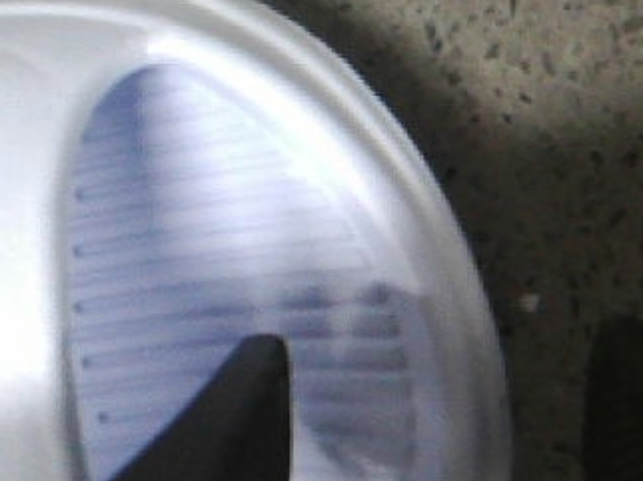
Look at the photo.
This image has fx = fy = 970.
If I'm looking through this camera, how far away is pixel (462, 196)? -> 5.7 inches.
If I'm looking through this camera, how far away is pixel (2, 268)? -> 4.9 inches.
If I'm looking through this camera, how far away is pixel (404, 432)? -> 5.1 inches.
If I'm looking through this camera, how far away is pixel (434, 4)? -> 5.6 inches.
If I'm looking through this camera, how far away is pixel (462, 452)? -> 4.9 inches.
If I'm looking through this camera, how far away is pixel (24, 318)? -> 4.8 inches.
